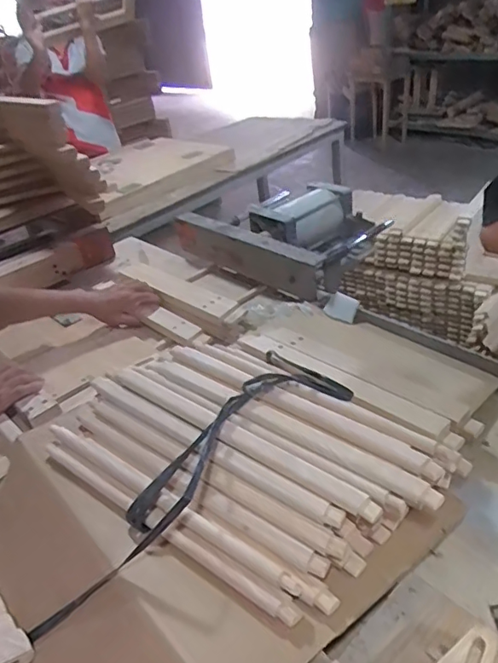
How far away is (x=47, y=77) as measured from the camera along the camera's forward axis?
7.847 feet

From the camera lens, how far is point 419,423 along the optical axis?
76.1cm

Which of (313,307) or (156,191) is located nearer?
(313,307)

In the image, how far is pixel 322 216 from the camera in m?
1.40

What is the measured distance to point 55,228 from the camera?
5.496 feet

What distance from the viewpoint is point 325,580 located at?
0.57 meters

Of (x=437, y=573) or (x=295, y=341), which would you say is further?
(x=295, y=341)

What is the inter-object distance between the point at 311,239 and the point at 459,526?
862 millimetres

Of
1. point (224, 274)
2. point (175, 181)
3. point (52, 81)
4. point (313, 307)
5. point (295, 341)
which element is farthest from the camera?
point (52, 81)

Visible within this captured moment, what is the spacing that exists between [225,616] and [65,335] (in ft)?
2.84

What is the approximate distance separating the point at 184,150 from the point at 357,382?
5.988 feet

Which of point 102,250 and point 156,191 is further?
point 156,191

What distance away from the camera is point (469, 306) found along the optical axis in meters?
1.99

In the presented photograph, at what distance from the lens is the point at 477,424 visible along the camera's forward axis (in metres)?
0.78

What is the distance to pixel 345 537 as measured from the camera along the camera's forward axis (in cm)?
59.6

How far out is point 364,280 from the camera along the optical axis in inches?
86.73

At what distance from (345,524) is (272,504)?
0.285ft

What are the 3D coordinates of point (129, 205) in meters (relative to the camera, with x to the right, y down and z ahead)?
(-0.447, -0.469, 1.987)

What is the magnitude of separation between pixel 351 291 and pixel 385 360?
1.30 metres

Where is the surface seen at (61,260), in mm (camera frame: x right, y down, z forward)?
(-492, -187, 1400)

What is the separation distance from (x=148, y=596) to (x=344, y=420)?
0.31 m

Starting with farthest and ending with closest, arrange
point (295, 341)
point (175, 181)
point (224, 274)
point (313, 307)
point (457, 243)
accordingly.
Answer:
point (175, 181)
point (457, 243)
point (224, 274)
point (313, 307)
point (295, 341)

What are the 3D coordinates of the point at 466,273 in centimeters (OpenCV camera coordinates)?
(79.2, -20.9, 193.7)
